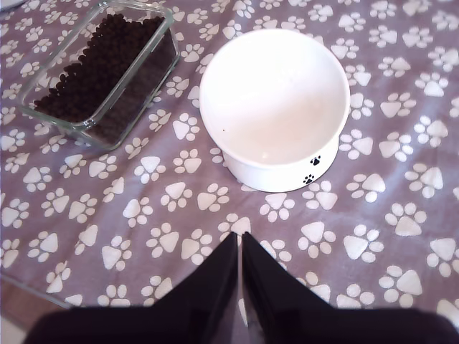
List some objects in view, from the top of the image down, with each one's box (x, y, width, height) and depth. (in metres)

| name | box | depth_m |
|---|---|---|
| rectangular glass container | [18, 0, 161, 150] | 0.360 |
| brown pet kibble | [34, 14, 142, 131] | 0.412 |
| white pet bowl | [199, 29, 151, 163] | 0.321 |

